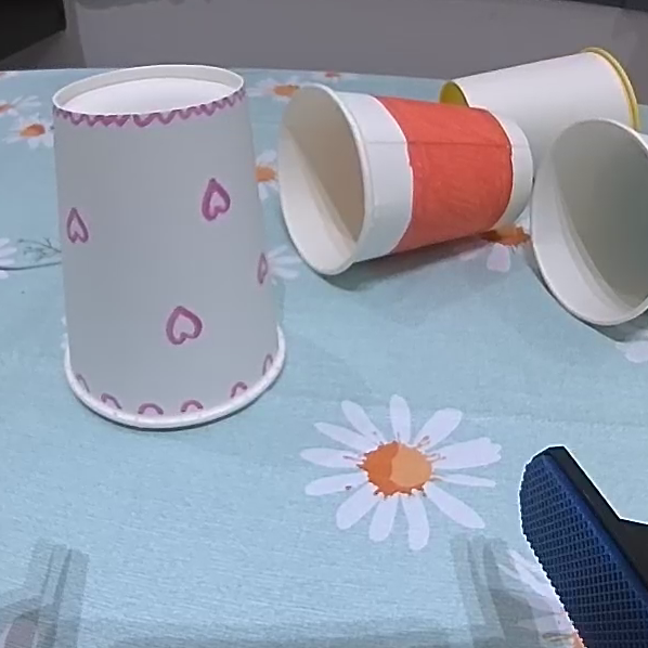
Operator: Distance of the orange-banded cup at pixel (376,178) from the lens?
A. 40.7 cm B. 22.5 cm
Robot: B
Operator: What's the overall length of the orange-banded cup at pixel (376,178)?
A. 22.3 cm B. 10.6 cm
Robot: B
